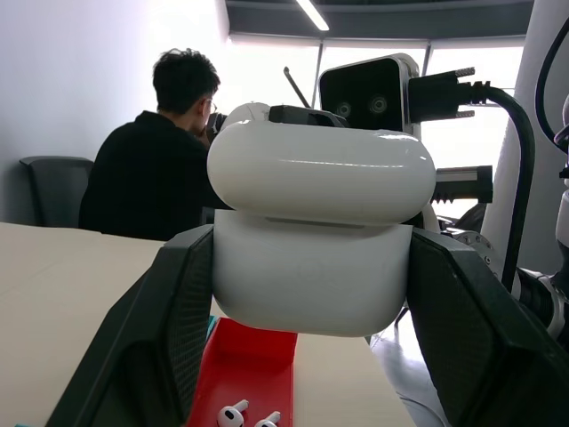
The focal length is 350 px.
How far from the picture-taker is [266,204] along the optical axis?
81mm

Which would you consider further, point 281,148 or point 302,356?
point 302,356

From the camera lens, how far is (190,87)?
40.05 inches

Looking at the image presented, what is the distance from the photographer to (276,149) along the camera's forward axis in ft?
0.26

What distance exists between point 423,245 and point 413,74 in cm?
12.8

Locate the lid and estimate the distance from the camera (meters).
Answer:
(319,173), 0.077 meters

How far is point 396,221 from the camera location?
0.08m

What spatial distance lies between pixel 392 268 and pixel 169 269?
5.2cm

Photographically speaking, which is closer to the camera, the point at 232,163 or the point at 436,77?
the point at 232,163

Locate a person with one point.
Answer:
(164, 173)

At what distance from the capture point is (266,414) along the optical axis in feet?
0.97

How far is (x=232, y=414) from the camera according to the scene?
0.27m

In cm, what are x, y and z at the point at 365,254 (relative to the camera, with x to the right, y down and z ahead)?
(2.0, 1.0, 8.5)

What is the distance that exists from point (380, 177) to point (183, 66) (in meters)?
1.07

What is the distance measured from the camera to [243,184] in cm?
7.9

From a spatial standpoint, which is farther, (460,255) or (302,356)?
(302,356)

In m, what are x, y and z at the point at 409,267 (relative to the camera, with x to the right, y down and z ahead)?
(0.033, 0.014, 0.091)

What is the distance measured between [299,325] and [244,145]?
0.05 m

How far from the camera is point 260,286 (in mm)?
87
